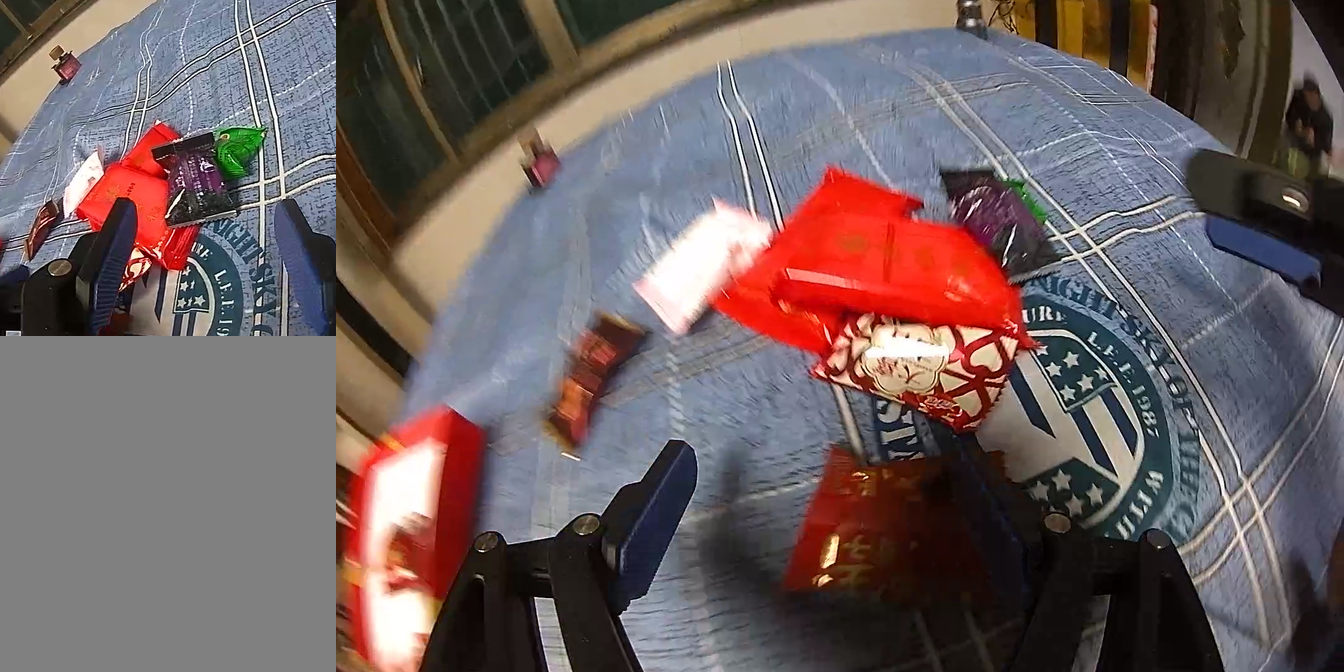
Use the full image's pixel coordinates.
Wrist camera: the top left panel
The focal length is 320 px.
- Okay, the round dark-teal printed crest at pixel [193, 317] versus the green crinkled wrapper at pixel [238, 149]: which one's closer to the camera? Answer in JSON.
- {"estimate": "round dark-teal printed crest"}
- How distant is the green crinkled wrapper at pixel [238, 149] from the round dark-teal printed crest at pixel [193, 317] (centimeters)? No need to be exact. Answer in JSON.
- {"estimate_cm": 11}
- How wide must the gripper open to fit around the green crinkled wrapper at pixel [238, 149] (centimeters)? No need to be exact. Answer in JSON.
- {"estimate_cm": 3}
